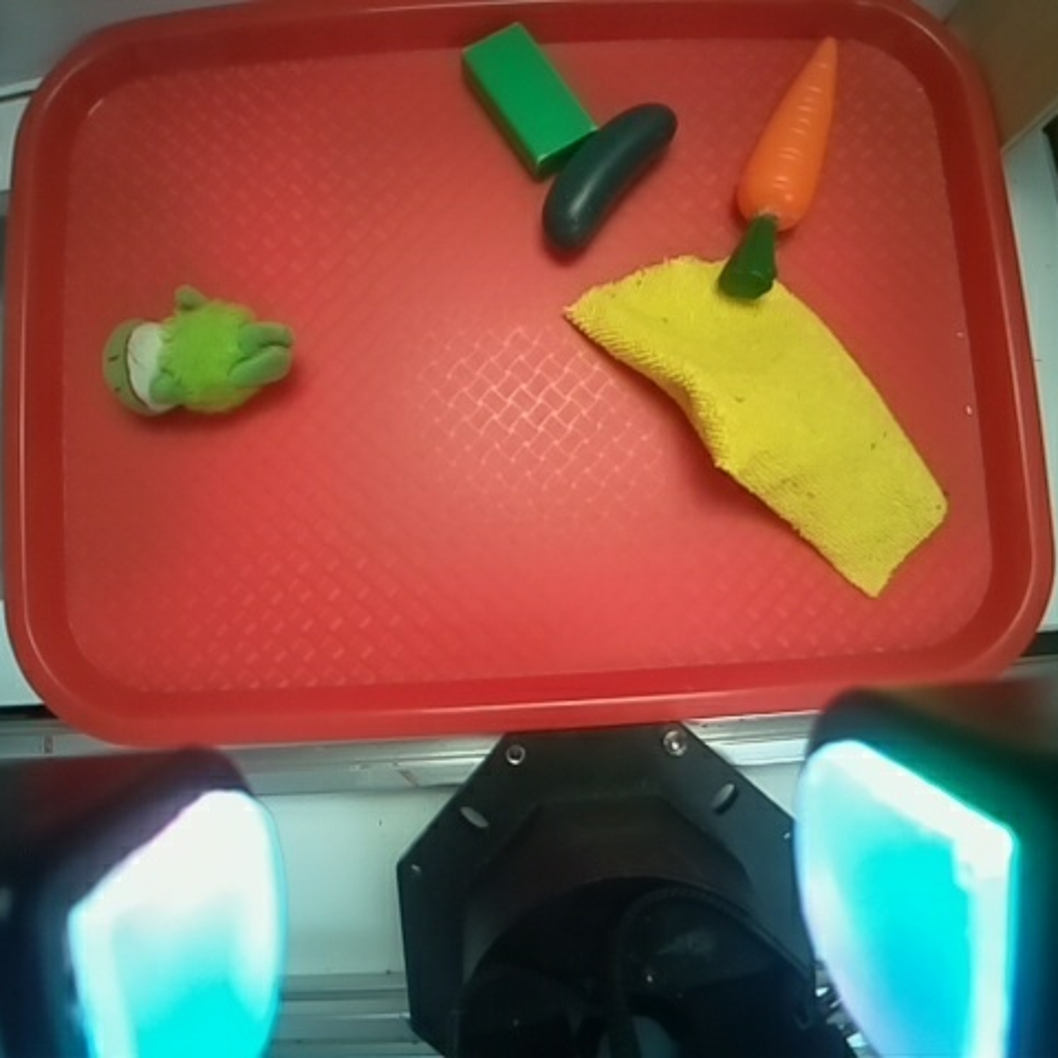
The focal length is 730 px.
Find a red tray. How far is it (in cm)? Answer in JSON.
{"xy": [76, 664], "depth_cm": 27.6}
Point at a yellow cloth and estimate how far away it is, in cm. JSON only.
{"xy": [790, 406], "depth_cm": 26.4}
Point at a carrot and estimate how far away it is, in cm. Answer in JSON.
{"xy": [794, 137], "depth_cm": 27.2}
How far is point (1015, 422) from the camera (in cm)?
27.8
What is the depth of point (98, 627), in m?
0.28
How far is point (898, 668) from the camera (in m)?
0.28
